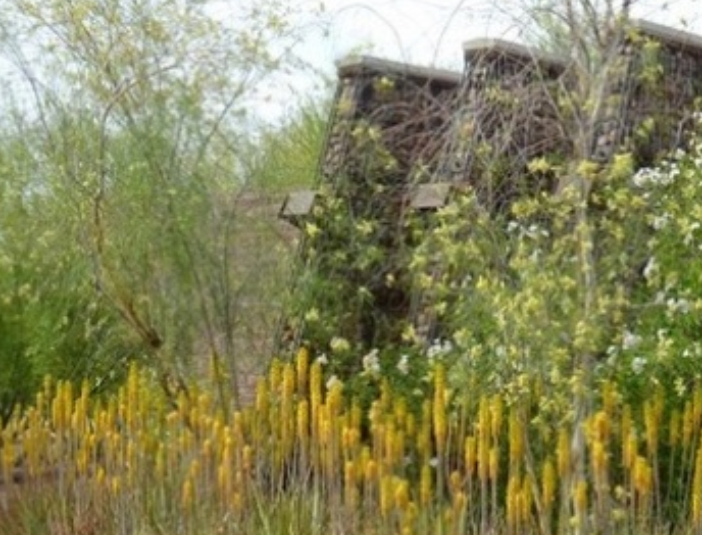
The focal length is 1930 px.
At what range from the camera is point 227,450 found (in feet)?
31.4

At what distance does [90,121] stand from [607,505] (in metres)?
7.91

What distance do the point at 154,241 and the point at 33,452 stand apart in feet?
8.95

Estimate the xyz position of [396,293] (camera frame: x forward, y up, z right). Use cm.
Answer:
(1511, -20, 36)

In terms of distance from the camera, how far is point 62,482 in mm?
11478

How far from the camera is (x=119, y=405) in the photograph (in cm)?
1151

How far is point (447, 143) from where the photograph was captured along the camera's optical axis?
1308cm

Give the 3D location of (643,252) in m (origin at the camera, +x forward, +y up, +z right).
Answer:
(12.98, 0.10, 1.96)

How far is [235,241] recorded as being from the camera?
14405mm

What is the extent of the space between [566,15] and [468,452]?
4.16 meters

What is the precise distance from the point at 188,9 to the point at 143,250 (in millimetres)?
1918

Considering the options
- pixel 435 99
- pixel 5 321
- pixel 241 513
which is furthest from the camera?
pixel 5 321

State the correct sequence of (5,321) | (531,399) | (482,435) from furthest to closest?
(5,321) → (531,399) → (482,435)

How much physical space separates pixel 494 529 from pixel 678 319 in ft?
14.2

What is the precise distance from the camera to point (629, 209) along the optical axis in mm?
12803

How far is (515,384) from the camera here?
1136 centimetres

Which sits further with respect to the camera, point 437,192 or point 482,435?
point 437,192

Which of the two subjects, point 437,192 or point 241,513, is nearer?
point 241,513

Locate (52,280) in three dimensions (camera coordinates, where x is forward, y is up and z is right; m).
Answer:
(18.81, -0.13, -2.92)

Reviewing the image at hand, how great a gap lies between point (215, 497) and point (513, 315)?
2.16 meters

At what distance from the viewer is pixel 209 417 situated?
10.6 meters

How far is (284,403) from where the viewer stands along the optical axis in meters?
9.62
